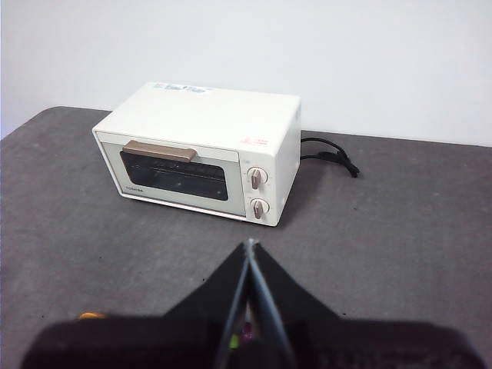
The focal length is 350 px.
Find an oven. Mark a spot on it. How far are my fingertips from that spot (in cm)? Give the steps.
Where the fingertips would meet: pixel (251, 250), depth ~ 13.4 cm
Oven: pixel (201, 150), depth ~ 60.1 cm
Ahead = object depth - fingertip depth = 60.1 - 13.4 = 46.7 cm
Right of the fingertips ~ -8.7 cm
Down from the fingertips ~ -8.4 cm
Total distance = sqrt(ahead**2 + right**2 + down**2) = sqrt(46.7**2 + (-8.7)**2 + (-8.4)**2) = 48.2 cm
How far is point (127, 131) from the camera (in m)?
0.634
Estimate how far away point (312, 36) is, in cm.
81.6
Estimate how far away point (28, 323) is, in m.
0.576
